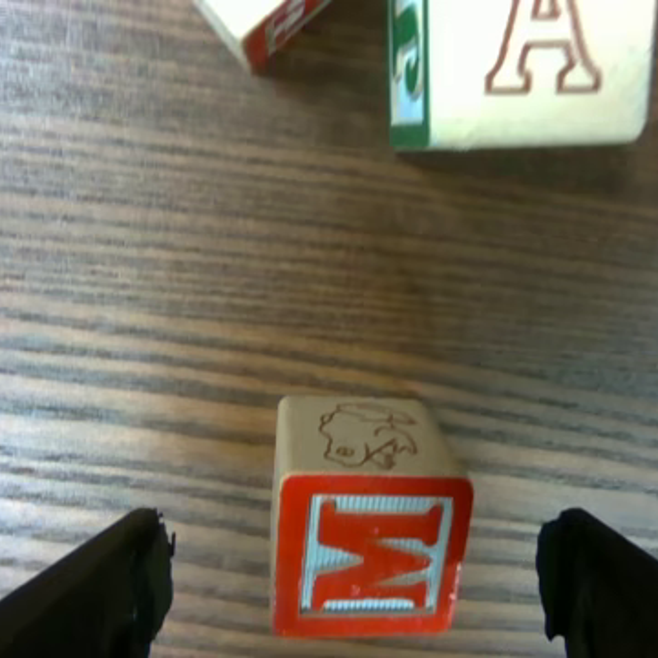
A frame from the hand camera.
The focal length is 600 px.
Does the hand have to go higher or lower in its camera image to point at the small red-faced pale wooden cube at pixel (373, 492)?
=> To face the small red-faced pale wooden cube at pixel (373, 492) head-on, the arm should shift in its camera frame up.
